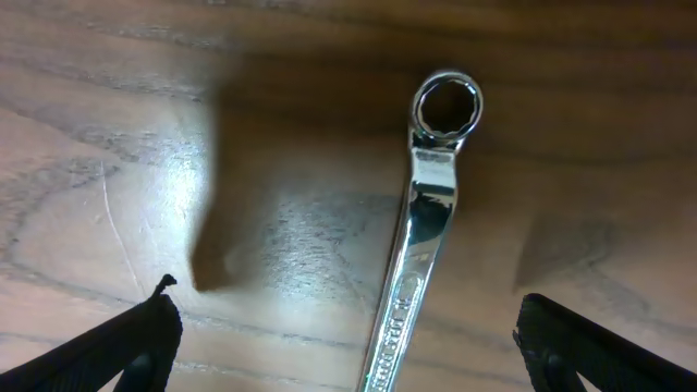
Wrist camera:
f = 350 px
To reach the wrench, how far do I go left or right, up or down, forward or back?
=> Right by 19 millimetres, up by 36 millimetres and forward by 0 millimetres.
